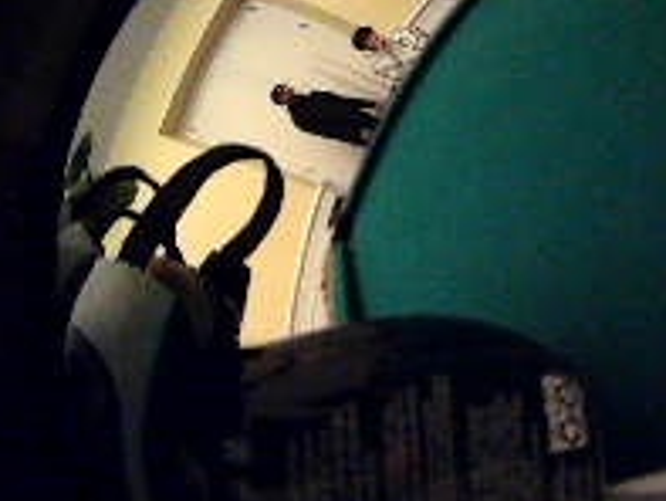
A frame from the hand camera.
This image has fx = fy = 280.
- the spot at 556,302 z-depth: 116 mm
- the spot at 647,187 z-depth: 66 mm
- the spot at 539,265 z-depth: 135 mm
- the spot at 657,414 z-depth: 42 mm
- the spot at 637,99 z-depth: 72 mm
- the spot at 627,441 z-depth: 53 mm
